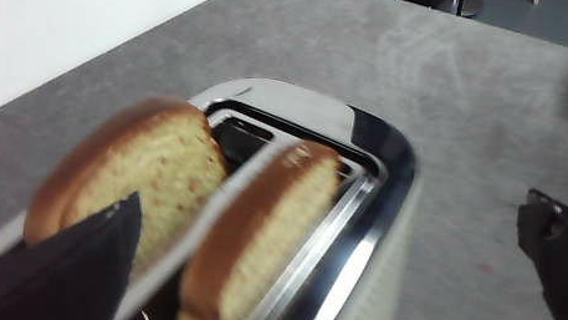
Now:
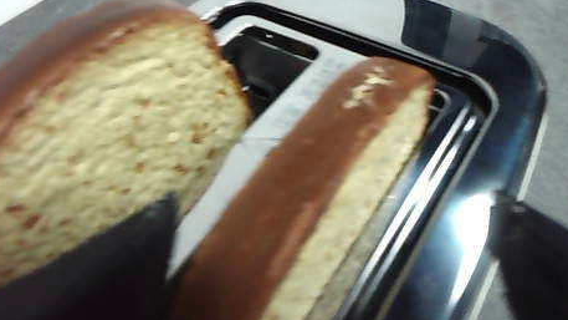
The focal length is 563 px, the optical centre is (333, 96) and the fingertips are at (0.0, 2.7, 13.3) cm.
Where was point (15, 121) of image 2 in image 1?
[99, 165]
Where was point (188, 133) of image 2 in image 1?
[186, 184]
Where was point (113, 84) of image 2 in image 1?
[149, 148]
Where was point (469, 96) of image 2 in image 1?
[368, 169]
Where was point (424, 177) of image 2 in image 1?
[333, 215]
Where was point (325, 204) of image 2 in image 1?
[271, 216]
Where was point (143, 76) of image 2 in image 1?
[165, 145]
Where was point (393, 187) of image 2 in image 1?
[313, 220]
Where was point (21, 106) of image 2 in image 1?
[103, 157]
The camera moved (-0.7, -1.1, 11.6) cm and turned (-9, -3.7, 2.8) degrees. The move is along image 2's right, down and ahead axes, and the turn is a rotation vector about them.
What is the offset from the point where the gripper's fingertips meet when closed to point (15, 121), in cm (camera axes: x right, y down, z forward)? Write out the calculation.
Same point in image 1: (99, 165)
Lens distortion: small
With the camera's turn undone = (99, 165) rotated by (9, 3.7, -2.8) degrees = (144, 86)
Shift in x = 144 - 15 = 129 px
Pixels from centre = 144 - 333 = -189 px
Depth = (focal length · move right - pixels from centre · move ahead) / shift = (563 · (-0.7) - (-189) · 11.6) / 129 = (-394.1 - (-2192.4)) / 129 = 1798.3 / 129 = 13.9 cm
Right of the camera = (x - centre x) · depth / focal length = (15 - 333) · 13.9 / 563 = -7.9 cm
Down from the camera = (y - centre y) · depth / focal length = (121 - 96) · 13.9 / 563 = 0.6 cm
Offset = (right, down, depth) - fingertips = (-7.9, 0.6, 13.9) - (0.0, 2.7, 13.3) = (-7.9, -2.1, 0.6) cm
Would the fingertips close on that exact spot? no
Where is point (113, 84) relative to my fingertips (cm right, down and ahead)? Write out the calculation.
Same point in image 1: (149, 148)
Lens distortion: small
With the camera's turn undone = (149, 148) rotated by (9, 3.7, -2.8) degrees = (190, 67)
Shift in x = 190 - 113 = 77 px
Pixels from centre = 190 - 333 = -143 px
Depth = (focal length · move right - pixels from centre · move ahead) / shift = (563 · (-0.7) - (-143) · 11.6) / 77 = (-394.1 - (-1658.8)) / 77 = 1264.7 / 77 = 16.4 cm
Right of the camera = (x - centre x) · depth / focal length = (113 - 333) · 16.4 / 563 = -6.4 cm
Down from the camera = (y - centre y) · depth / focal length = (84 - 96) · 16.4 / 563 = -0.3 cm
Offset = (right, down, depth) - fingertips = (-6.4, -0.3, 16.4) - (0.0, 2.7, 13.3) = (-6.4, -3.0, 3.1) cm
Would the fingertips close on that exact spot? no
